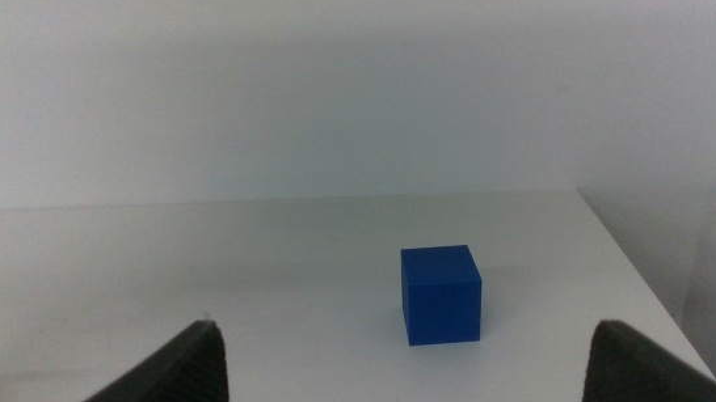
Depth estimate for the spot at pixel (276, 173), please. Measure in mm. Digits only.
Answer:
662
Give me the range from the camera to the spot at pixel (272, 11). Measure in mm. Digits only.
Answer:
588
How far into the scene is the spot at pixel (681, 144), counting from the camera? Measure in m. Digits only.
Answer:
0.635
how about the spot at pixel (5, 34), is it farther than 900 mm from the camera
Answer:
no
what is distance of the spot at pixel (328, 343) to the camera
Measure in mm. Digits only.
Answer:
427
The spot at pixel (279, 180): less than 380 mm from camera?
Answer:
no
